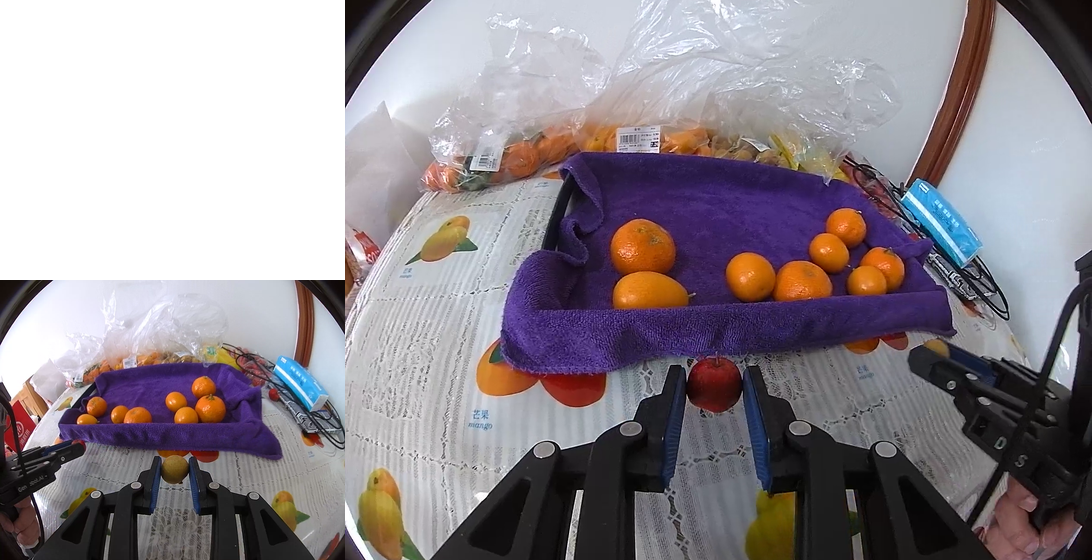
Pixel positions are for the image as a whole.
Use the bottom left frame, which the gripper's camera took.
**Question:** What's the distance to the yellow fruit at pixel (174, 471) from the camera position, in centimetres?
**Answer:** around 10.3 centimetres

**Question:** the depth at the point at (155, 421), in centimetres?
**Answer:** around 20.8 centimetres

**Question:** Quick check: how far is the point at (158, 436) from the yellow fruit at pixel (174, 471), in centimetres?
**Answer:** around 6.6 centimetres

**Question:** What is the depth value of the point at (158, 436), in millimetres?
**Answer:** around 161 millimetres

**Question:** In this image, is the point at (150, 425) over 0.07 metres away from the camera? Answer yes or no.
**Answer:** yes

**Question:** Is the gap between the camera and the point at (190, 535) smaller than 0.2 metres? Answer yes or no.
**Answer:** yes

